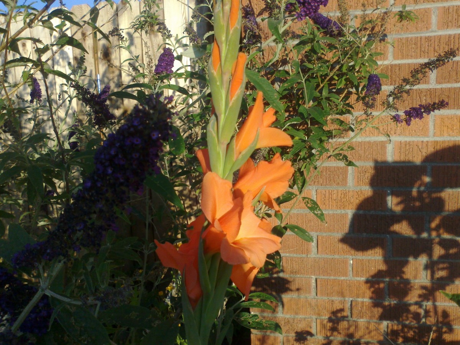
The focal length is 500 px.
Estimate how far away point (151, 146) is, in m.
0.543
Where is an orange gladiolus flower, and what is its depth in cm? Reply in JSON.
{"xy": [234, 225], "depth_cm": 47.8}
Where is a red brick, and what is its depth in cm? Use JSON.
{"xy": [388, 268], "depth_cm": 135.1}
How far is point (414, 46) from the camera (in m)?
1.250
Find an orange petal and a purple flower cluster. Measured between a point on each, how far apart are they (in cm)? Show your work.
Orange petal: pixel (250, 125), depth ≈ 50.0 cm
Purple flower cluster: pixel (107, 184), depth ≈ 55.0 cm
Gap in the image plane ≈ 16.7 cm
Depth gap = 55.0 - 50.0 = 5.0 cm
Distance = √(gap in the image plane² + depth gap²) = √(16.7² + 5.0²) = 17.4 cm
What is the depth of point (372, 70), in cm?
119.4
